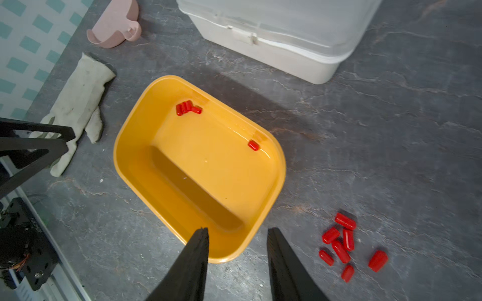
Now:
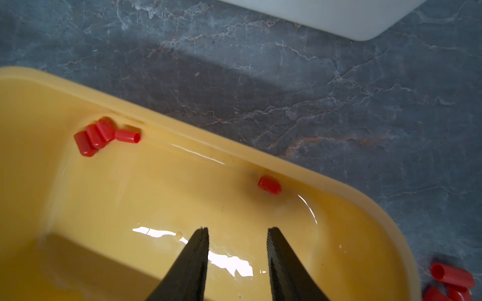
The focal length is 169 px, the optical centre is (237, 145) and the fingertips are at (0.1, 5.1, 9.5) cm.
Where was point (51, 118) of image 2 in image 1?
[172, 96]
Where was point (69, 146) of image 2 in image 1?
[172, 109]
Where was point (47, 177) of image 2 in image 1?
[162, 119]
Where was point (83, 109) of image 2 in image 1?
[183, 95]
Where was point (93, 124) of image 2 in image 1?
[184, 102]
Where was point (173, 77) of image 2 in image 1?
[222, 88]
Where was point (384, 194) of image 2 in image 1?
[315, 167]
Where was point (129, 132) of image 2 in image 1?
[197, 108]
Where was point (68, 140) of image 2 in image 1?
[173, 106]
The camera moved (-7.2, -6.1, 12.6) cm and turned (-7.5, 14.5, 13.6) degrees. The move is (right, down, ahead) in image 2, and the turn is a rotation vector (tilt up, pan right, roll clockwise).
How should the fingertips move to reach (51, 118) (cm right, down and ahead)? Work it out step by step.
Same point in image 1: (172, 96)
Lens distortion: small
Corrected for the turn = (172, 96) rotated by (7.5, -14.5, -13.6) degrees = (96, 87)
Disparity in x = 96 - 51 = 45 px
Pixels from centre = 96 - 237 = -141 px
Depth = (focal length * move right - pixels from centre * move ahead) / disparity = (169 * (-7.2) - (-141) * 12.6) / 45 = (-1216.8 - (-1776.6)) / 45 = 559.8 / 45 = 12.4 cm
Right of the camera: about -13.7 cm
Down from the camera: about -1.8 cm
Offset = (right, down, depth) - fingertips = (-13.7, -1.8, 12.4) - (0.1, 5.1, 9.5) = (-13.8, -6.9, 2.9) cm
Between the fingers? no
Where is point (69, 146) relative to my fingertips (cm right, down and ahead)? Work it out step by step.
Same point in image 1: (172, 109)
Lens distortion: small, but non-square pixels can throw off triangulation
Depth by eye: about 13.7 cm
Right of the camera = (x - centre x) * depth / focal length = (69 - 237) * 13.7 / 169 = -13.6 cm
Down from the camera = (y - centre y) * depth / focal length = (146 - 145) * 13.7 / 169 = 0.1 cm
Offset = (right, down, depth) - fingertips = (-13.6, 0.1, 13.7) - (0.1, 5.1, 9.5) = (-13.7, -5.0, 4.2) cm
Between the fingers? no
